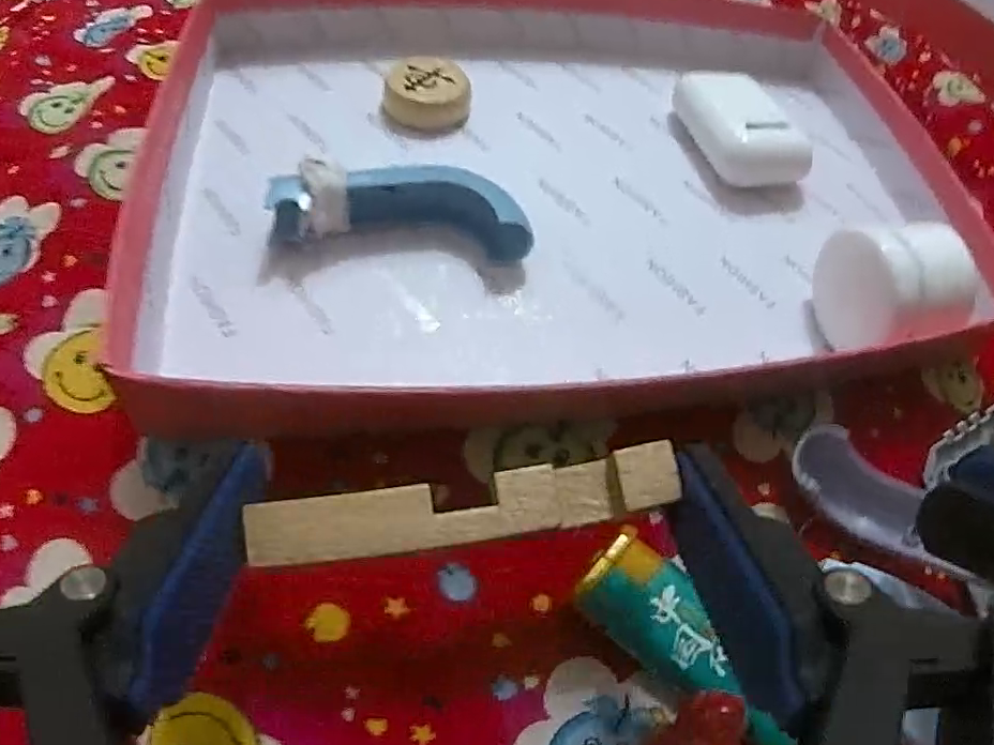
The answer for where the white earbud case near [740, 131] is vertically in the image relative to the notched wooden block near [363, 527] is up.
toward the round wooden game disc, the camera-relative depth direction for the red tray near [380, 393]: farther
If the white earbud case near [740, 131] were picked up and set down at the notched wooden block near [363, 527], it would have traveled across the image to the left.
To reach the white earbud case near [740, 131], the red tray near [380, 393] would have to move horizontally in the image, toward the right.
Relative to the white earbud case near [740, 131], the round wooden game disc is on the left in the image.
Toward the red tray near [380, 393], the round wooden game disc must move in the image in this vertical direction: down.
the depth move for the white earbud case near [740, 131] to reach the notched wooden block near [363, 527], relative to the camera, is closer
